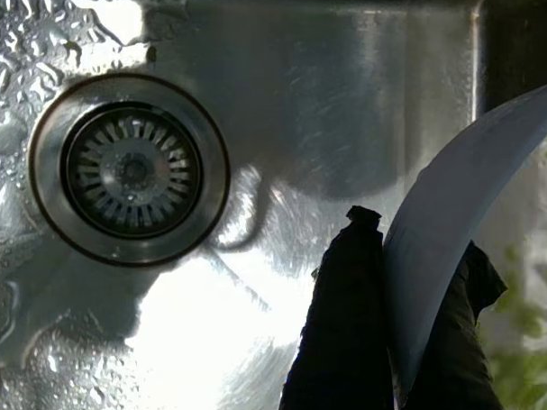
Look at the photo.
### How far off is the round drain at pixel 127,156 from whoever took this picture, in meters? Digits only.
0.362

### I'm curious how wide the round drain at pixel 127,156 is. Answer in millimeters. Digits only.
116

